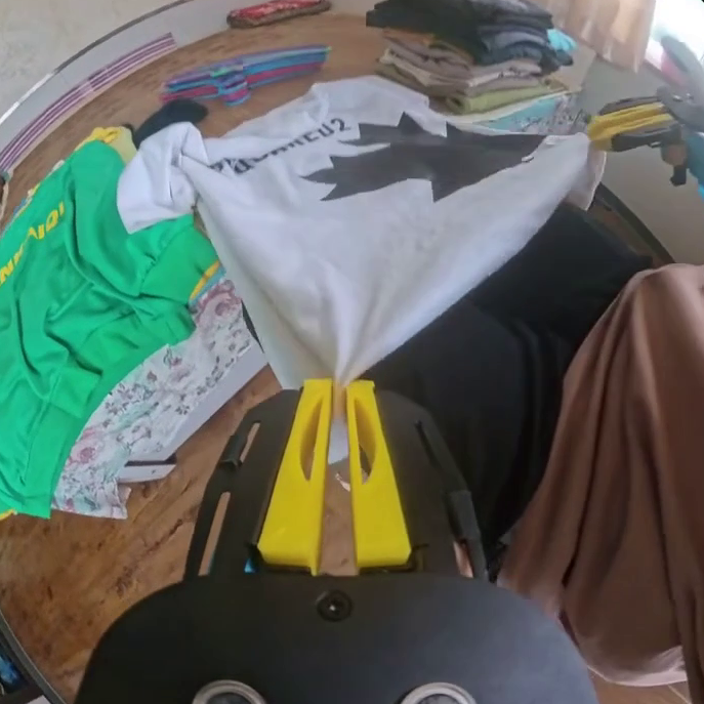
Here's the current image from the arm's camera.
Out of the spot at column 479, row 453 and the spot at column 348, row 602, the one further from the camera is the spot at column 479, row 453.
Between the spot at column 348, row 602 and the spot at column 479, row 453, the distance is 213 mm.
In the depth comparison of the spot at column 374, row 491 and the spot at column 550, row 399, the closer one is the spot at column 374, row 491.
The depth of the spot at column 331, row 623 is 38 mm.
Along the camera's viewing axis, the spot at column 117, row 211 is 366 mm out.
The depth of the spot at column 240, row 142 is 471 mm.
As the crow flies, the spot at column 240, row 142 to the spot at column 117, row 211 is 270 mm.
